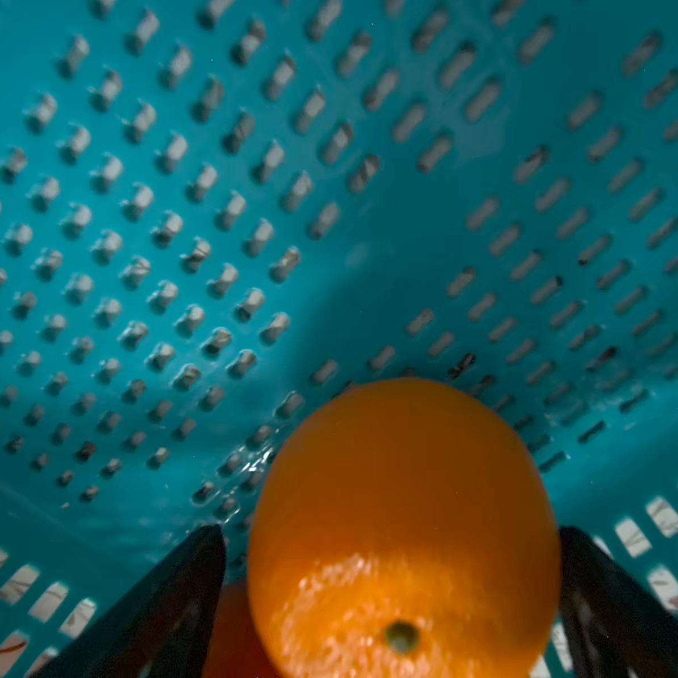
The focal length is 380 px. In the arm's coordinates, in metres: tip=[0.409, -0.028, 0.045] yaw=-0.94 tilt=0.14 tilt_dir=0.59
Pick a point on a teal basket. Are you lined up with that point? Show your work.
Teal basket: at (160, 234)
Where the gripper would land: (394, 549)
Error right in the picture ≈ -0.061 m
Error up in the picture ≈ 0.068 m
Picture right, in the arm's axes = (cos(yaw), sin(yaw)) = (cos(-0.94), sin(-0.94)) = (0.590, -0.808)
Picture up, in the arm's axes = (-sin(yaw), cos(yaw)) = (0.808, 0.590)
Move = error right × picture right + error up × picture up = -0.061 × (0.590, -0.808) + 0.068 × (0.808, 0.590) = (0.019, 0.089) m
Goal = tip + move = (0.409, -0.028) + (0.019, 0.089) = (0.428, 0.061) m
Length of the move = √(0.019² + 0.089²) = 0.091 m
Lined up (within 0.02 m)? 0.091 ≥ 0.02, so no
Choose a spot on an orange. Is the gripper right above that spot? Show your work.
Orange: at (403, 469)
Where the gripper would land: (394, 549)
Error right in the picture ≈ 0.001 m
Error up in the picture ≈ 0.029 m
Picture right, in the arm's axes = (cos(yaw), sin(yaw)) = (cos(-0.94), sin(-0.94)) = (0.590, -0.808)
Picture up, in the arm's axes = (-sin(yaw), cos(yaw)) = (0.808, 0.590)
Move = error right × picture right + error up × picture up = 0.001 × (0.590, -0.808) + 0.029 × (0.808, 0.590) = (0.024, 0.016) m
Goal = tip + move = (0.409, -0.028) + (0.024, 0.016) = (0.433, -0.012) m
Length of the move = √(0.024² + 0.016²) = 0.029 m
Lined up (within 0.02 m)? 0.029 ≥ 0.02, so no
